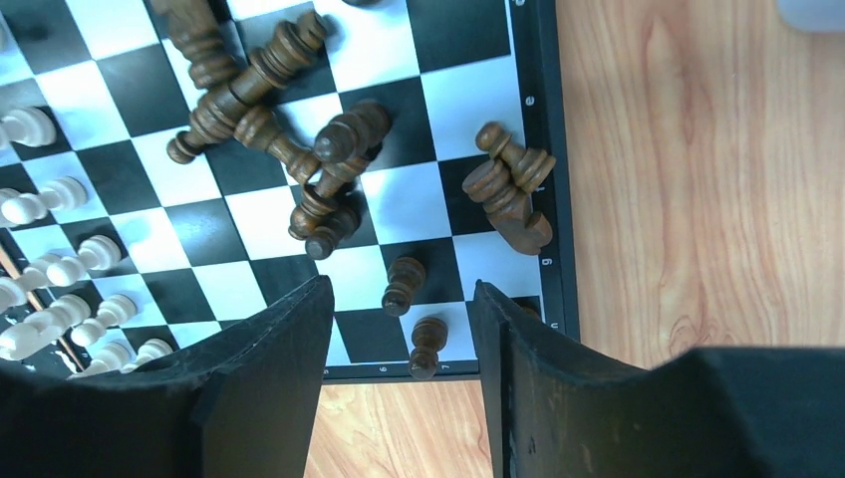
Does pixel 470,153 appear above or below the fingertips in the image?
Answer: above
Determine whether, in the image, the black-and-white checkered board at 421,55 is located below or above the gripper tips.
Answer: above
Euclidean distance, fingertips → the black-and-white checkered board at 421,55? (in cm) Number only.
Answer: 8.1
